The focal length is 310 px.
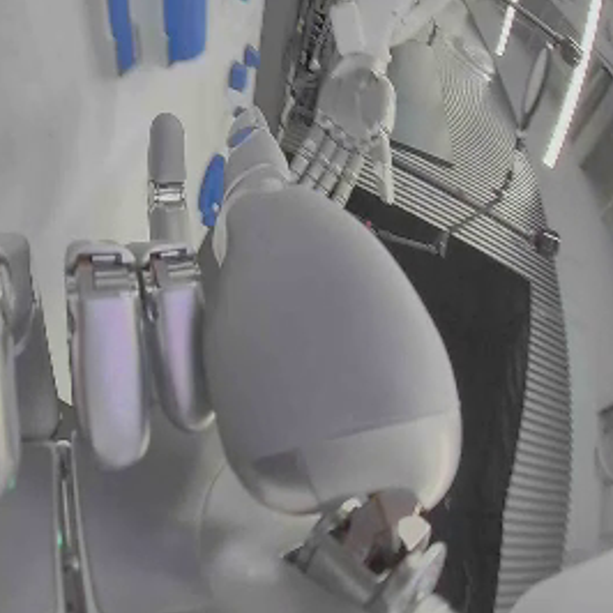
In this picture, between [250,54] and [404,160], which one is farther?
[404,160]

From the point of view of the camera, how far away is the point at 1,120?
65 mm

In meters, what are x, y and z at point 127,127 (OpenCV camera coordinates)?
(-0.103, -0.081, 0.146)

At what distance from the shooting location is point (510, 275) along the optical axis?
136.5 centimetres

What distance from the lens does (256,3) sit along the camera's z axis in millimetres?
265

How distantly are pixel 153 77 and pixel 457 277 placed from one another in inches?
54.96

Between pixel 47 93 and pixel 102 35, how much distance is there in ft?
0.121

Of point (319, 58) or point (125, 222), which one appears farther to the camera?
point (319, 58)

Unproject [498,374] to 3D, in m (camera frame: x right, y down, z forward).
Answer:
(0.778, 0.252, 1.180)

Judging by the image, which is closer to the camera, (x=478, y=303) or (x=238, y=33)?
(x=238, y=33)

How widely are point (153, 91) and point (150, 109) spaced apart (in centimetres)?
1.1

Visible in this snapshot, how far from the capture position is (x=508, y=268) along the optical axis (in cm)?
138.0

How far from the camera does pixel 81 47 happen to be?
0.087m

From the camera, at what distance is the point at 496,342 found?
1.239 m

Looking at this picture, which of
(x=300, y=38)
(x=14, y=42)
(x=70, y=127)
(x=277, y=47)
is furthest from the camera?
(x=300, y=38)

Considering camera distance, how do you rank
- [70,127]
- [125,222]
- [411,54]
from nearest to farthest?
[70,127] < [125,222] < [411,54]

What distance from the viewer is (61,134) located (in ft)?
0.322

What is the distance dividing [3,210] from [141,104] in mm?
101

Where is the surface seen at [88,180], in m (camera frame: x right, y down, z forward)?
(-0.114, -0.049, 0.130)

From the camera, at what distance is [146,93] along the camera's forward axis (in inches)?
5.90

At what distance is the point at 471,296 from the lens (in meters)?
1.304

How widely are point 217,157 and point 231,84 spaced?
7.5cm

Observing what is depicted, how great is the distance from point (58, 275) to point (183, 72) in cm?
14.3
